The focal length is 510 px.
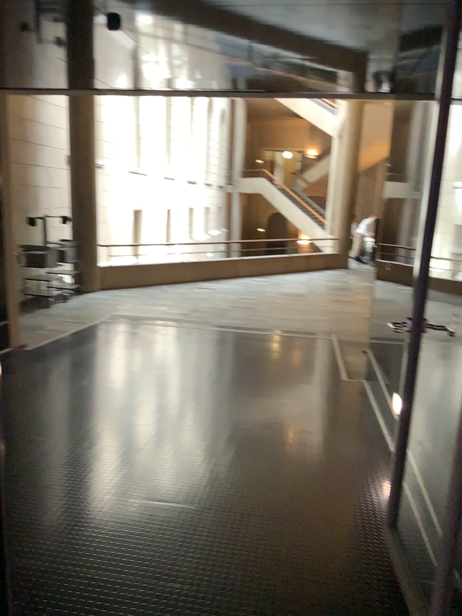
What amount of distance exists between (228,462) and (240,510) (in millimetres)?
557

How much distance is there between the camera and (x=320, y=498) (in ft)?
9.51

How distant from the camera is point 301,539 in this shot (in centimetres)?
251

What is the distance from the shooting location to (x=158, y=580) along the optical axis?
218cm

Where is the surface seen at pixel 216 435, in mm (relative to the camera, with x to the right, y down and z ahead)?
(-110, 920, 3645)

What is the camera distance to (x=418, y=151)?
354 centimetres

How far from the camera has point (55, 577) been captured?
7.06 ft

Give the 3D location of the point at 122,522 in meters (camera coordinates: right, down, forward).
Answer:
(-0.55, 1.09, 2.58)

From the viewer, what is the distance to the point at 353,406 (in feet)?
14.0

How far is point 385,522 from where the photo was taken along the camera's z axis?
2.54 metres

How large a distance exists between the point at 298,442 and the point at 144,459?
1076 millimetres

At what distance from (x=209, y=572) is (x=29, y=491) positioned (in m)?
1.18

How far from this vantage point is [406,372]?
2256 millimetres

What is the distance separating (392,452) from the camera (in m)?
2.37

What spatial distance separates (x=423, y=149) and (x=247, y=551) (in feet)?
8.93

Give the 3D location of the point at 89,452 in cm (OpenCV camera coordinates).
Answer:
(-94, 96, 336)
